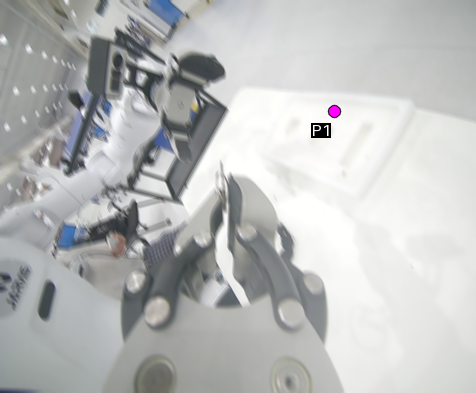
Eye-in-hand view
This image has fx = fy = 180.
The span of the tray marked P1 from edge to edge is 21.2 centimetres.
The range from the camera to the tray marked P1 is 40.9 centimetres.
